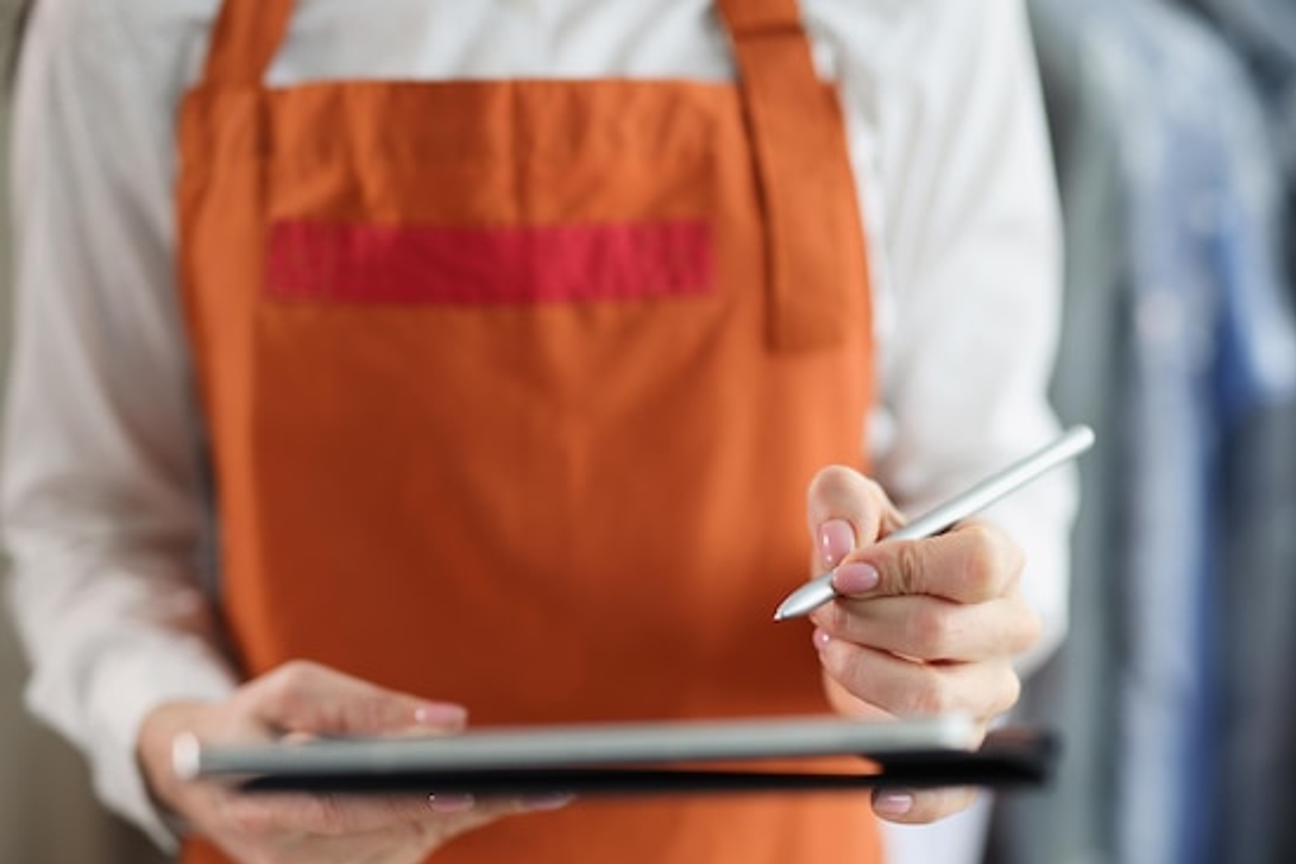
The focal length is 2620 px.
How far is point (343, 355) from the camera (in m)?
0.96
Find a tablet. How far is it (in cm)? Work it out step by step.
Position in the image: (636, 758)
Edge pixels: (175, 766), (1054, 751)
Span in pixels = √((1054 - 175)² + (766 - 751)²) = 879 px
True span ≈ 23.8 cm
Distance = focal length × true span / span in pixels = 2620 × 23.8 / 879 = 70.9 cm
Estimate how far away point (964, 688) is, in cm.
83.1
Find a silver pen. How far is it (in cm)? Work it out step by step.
Position in the image: (954, 511)
Edge pixels: (775, 617), (1091, 430)
Span in pixels = √((1091 - 775)² + (617 - 430)²) = 367 px
True span ≈ 11.3 cm
Distance = focal length × true span / span in pixels = 2620 × 11.3 / 367 = 80.7 cm
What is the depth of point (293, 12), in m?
1.00
